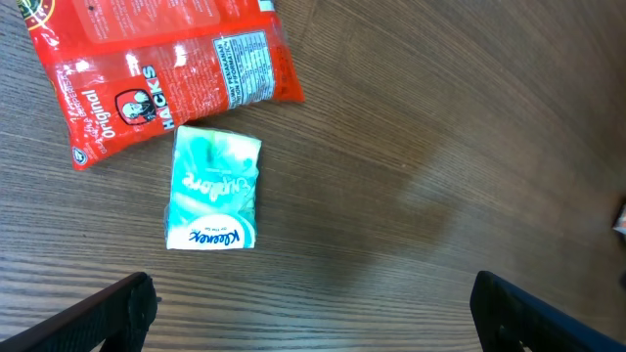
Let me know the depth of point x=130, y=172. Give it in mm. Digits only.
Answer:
193
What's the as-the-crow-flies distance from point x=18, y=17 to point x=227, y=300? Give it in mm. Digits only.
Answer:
207
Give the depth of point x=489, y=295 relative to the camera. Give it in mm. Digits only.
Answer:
86
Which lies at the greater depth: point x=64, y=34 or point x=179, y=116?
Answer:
point x=179, y=116
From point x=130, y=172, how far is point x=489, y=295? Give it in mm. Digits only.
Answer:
195
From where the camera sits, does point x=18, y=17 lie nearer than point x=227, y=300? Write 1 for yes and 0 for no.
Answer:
1
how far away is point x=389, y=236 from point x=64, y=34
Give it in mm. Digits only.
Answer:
275
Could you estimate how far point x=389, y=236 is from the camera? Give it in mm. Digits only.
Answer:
305
